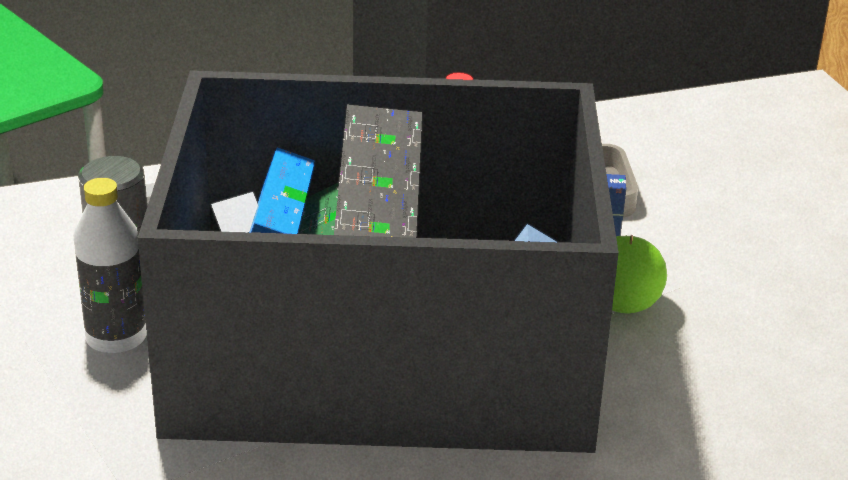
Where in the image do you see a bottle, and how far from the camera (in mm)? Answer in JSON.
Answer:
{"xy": [109, 271], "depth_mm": 1456}

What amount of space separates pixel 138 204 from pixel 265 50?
2.070 m

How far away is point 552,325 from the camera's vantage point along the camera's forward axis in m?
1.326

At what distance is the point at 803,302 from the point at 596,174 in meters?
0.350

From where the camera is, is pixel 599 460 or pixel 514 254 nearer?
pixel 514 254

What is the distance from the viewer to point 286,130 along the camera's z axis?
1.554 metres

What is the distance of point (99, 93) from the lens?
2.474m

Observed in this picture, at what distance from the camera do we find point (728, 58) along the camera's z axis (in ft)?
9.494

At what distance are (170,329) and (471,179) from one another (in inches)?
15.32

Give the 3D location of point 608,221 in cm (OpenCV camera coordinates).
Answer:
(15.8, -1.6, 132.4)

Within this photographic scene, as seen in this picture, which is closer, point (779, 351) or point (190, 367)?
point (190, 367)

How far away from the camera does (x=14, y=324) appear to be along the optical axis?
5.063 feet

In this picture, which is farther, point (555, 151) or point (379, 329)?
point (555, 151)

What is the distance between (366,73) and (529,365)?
1791mm

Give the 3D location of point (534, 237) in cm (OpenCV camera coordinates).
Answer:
(10.4, -0.2, 145.7)

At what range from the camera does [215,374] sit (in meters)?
1.363

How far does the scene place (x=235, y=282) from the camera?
130.8cm

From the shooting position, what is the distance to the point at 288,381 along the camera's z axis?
1.366m
